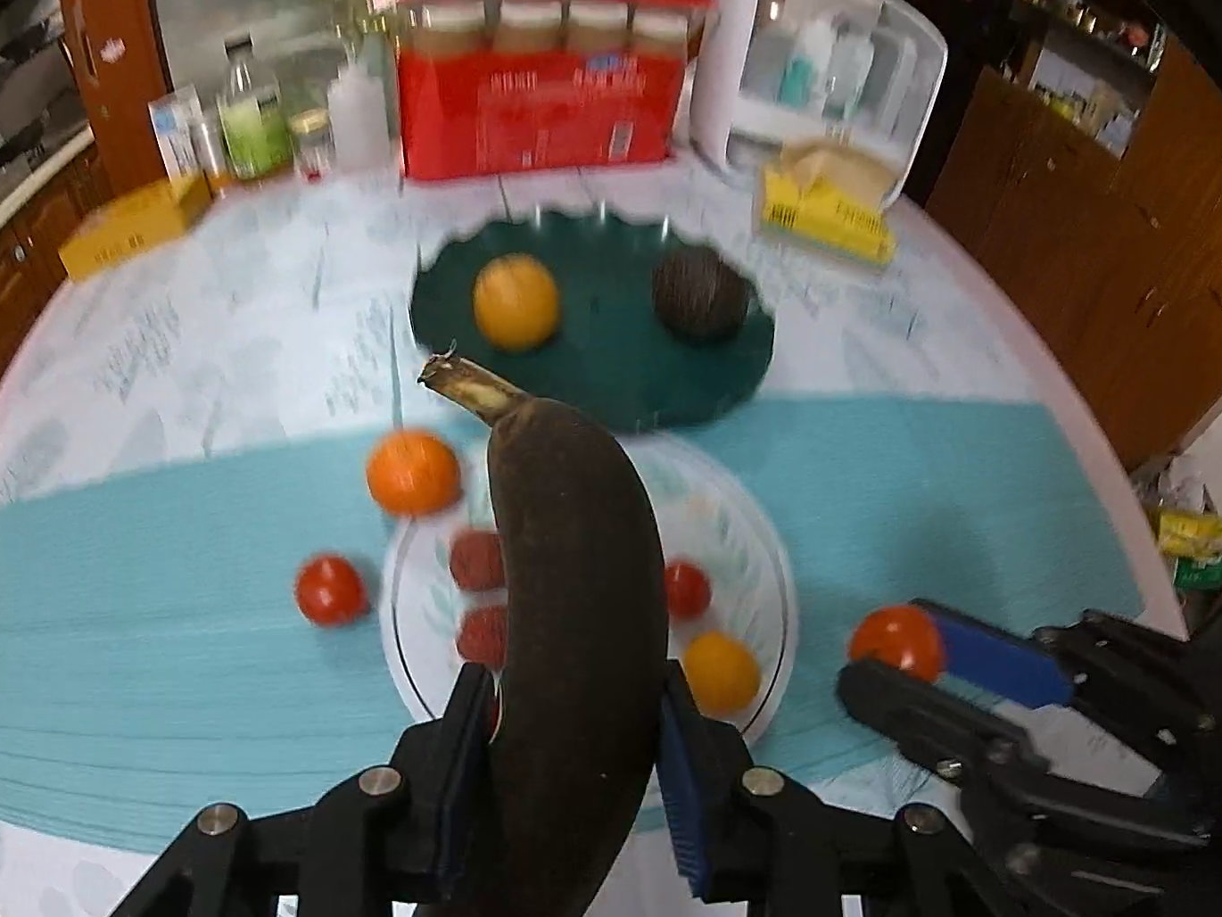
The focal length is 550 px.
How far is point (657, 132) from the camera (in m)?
0.45
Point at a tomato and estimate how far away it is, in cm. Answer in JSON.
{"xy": [329, 585], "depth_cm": 22.0}
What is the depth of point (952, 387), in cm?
35.6
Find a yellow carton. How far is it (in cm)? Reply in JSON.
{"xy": [814, 211], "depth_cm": 38.6}
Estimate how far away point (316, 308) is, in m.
0.34
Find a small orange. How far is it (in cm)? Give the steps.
Pixel: (413, 473)
Endpoints: (412, 429), (412, 516)
Apparent size = 516 - 429 = 87 px
Physical size ≈ 4.1 cm
Depth = focal length × physical size / apparent size = 550 × 4.1 / 87 = 25.9 cm
